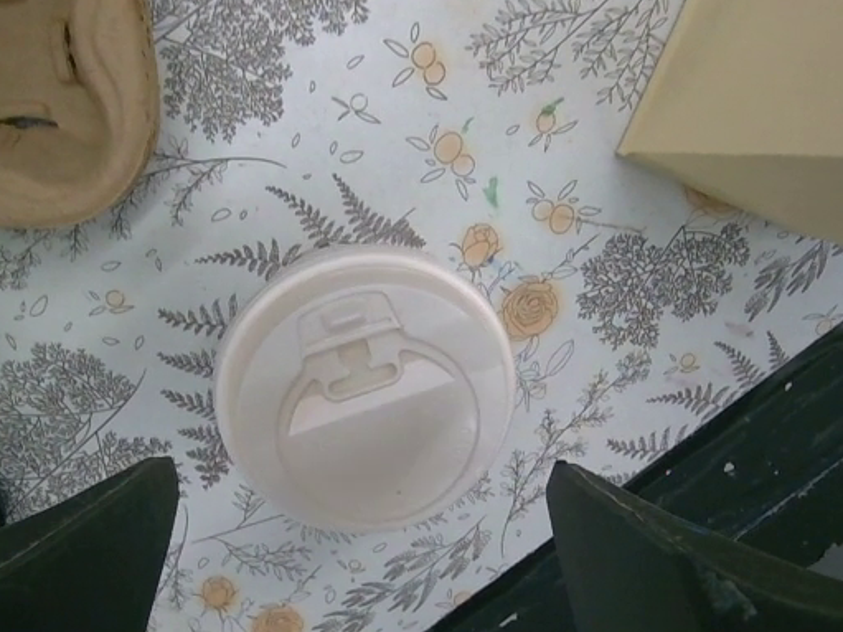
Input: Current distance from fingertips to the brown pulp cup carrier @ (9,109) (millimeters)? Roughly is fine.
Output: roughly 191 mm
